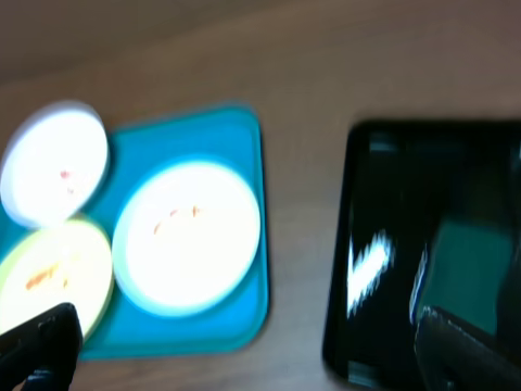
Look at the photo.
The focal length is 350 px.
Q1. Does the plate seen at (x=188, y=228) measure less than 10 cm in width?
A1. No.

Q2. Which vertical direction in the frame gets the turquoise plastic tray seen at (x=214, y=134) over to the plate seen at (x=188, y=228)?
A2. Down.

